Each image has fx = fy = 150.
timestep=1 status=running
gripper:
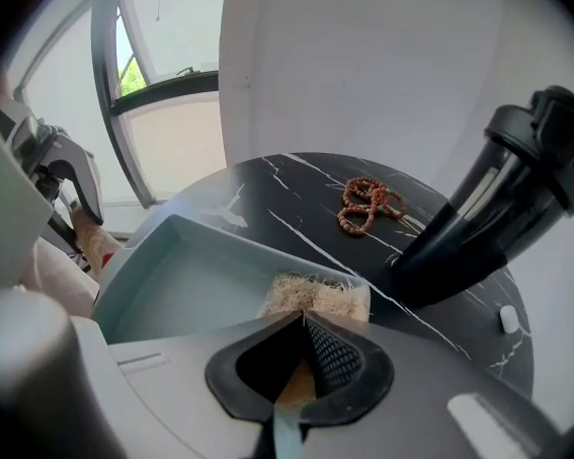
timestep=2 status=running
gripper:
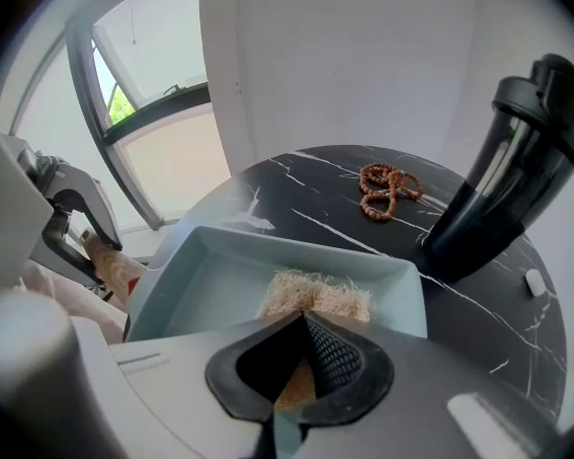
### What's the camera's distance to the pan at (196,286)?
about 0.133 m

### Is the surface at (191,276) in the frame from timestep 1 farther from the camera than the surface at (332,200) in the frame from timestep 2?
no

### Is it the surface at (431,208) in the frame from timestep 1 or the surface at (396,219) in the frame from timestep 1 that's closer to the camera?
the surface at (396,219) in the frame from timestep 1

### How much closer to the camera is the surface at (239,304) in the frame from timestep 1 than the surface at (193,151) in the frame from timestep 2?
0.730 m

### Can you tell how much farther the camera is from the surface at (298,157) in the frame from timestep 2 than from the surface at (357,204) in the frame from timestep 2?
about 0.118 m

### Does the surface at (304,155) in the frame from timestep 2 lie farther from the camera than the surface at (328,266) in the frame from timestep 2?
yes

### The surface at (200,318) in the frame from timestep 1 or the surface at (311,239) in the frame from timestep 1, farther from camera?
the surface at (311,239) in the frame from timestep 1

